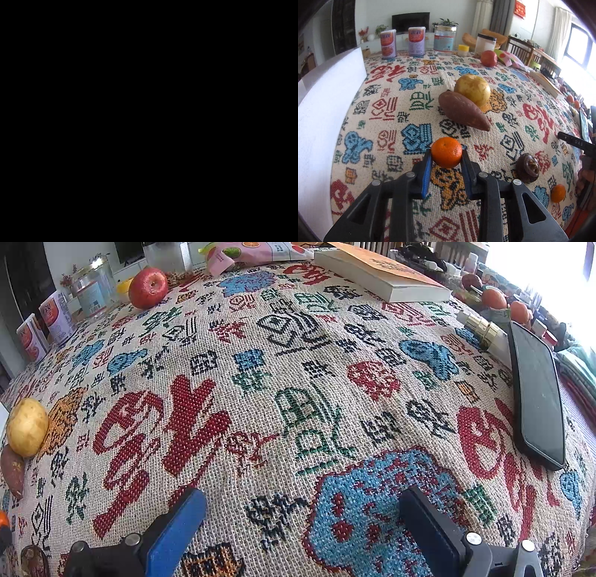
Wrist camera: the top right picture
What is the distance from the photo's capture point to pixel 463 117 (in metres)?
0.161

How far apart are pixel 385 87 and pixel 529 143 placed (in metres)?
0.321

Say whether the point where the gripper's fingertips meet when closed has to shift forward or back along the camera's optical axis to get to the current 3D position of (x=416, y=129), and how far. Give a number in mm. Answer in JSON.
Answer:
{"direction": "forward", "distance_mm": 36}

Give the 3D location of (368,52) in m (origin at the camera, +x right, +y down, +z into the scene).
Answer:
(-1.790, -1.647, 1.850)

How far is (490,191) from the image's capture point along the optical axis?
0.058 m

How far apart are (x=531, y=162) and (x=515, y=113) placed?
0.131m

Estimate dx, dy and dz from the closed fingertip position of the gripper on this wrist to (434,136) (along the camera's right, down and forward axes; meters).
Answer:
(-0.016, -0.016, 0.032)

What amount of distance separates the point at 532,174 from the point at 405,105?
23.1 cm

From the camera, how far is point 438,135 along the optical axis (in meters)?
0.164

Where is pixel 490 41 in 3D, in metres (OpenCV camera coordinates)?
(0.188, -0.343, 0.364)

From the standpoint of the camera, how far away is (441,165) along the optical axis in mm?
104

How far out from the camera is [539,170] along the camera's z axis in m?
0.112

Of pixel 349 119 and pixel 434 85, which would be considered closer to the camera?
pixel 349 119

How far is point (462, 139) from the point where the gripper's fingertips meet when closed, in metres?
0.040

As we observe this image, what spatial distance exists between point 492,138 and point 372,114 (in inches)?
8.24

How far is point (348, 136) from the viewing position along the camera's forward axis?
5.54 inches

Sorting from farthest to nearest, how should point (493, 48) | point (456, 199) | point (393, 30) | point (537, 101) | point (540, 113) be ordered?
point (493, 48)
point (393, 30)
point (537, 101)
point (540, 113)
point (456, 199)

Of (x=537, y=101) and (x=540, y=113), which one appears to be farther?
(x=537, y=101)

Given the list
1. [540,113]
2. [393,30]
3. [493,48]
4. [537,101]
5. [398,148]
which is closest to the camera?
[398,148]

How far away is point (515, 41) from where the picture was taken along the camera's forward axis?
1.498 m

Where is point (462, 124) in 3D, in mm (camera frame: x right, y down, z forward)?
(25, 1, 170)

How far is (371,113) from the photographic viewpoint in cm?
17.7

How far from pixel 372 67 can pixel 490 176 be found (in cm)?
45.1

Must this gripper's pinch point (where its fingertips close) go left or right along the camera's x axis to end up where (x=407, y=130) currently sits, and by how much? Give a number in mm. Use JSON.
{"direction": "left", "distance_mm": 56}

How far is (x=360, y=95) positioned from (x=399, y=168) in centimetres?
20.4

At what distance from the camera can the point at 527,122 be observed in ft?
0.665

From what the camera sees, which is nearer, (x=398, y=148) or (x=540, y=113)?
(x=398, y=148)
